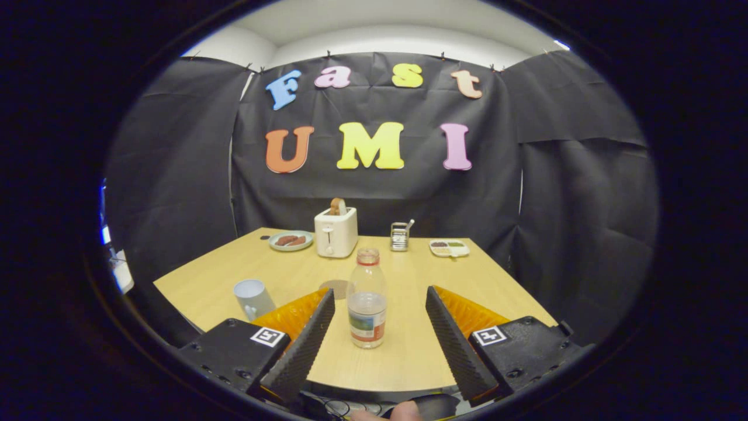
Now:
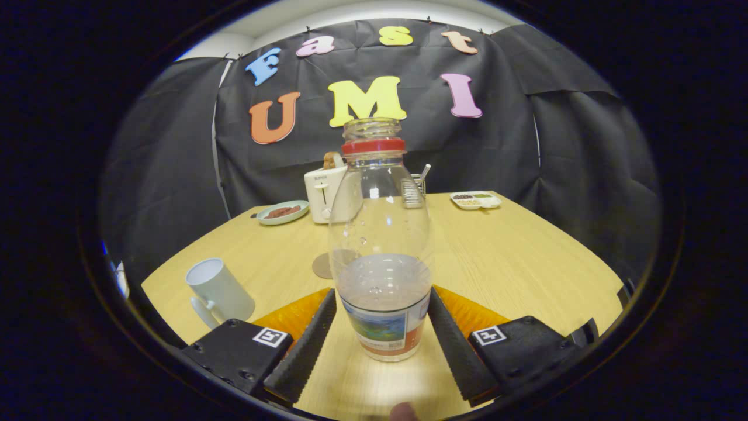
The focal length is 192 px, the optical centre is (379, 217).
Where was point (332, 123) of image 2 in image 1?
[339, 164]
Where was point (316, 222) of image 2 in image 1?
[320, 255]
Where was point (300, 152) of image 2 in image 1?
[308, 186]
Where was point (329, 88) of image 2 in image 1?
[340, 128]
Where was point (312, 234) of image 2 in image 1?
[317, 264]
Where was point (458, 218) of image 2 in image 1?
[432, 263]
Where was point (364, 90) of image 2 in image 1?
[371, 135]
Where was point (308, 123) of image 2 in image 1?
[318, 161]
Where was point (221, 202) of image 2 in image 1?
[230, 217]
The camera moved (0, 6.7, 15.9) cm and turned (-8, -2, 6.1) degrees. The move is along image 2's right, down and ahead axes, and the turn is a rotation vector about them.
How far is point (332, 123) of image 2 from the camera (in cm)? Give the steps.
Match in image 1: (339, 164)
Lens distortion: too large to triangulate
Depth: about 76.8 cm
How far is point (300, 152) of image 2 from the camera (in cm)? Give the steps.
Match in image 1: (308, 186)
Lens distortion: too large to triangulate
Depth: about 82.2 cm
